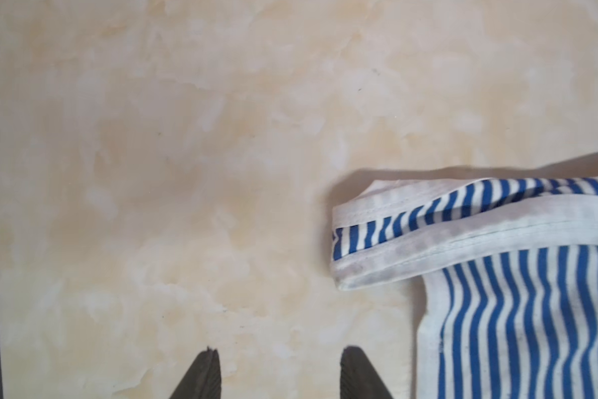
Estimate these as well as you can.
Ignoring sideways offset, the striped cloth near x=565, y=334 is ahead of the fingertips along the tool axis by 6 centimeters.
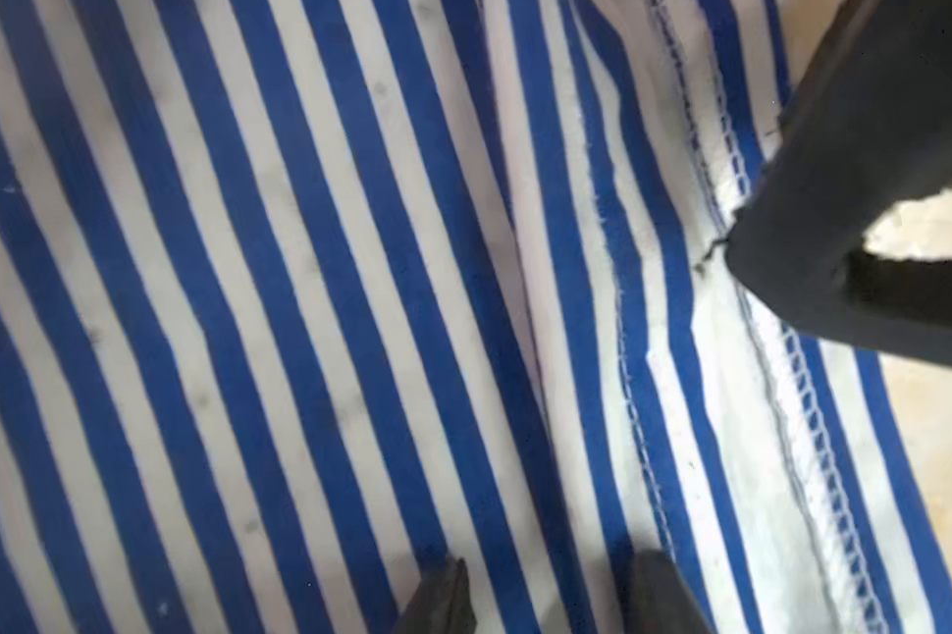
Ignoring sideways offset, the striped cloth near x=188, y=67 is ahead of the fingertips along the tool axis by 3 centimeters.
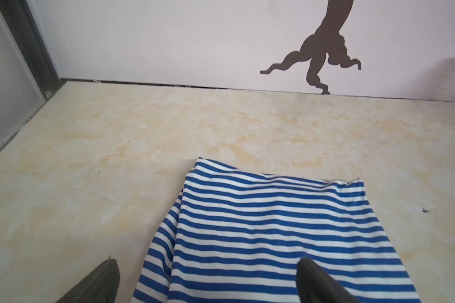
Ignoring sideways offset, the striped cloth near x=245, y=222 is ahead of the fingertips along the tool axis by 9 centimeters.
